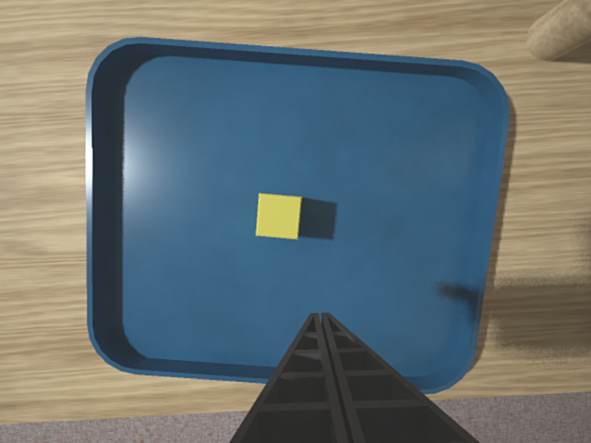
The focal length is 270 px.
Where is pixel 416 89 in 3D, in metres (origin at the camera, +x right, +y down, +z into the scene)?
(0.093, -0.101, 0.204)

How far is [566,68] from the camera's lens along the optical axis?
8.06 inches

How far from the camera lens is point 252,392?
0.23m

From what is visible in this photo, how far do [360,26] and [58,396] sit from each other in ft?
1.31

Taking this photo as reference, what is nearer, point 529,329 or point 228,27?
point 228,27

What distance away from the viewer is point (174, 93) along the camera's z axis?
20.5 centimetres

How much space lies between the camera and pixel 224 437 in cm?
106.2

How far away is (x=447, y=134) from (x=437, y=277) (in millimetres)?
115

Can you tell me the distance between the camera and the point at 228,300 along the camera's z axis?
0.22m

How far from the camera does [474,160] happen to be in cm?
20.9

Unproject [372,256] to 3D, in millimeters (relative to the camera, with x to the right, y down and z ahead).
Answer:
(63, 28, 217)

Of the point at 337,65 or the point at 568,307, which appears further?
the point at 568,307

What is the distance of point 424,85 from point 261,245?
0.18m

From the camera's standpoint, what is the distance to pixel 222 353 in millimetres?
226

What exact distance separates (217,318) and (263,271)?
5.6 cm

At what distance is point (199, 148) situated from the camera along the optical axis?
0.686ft
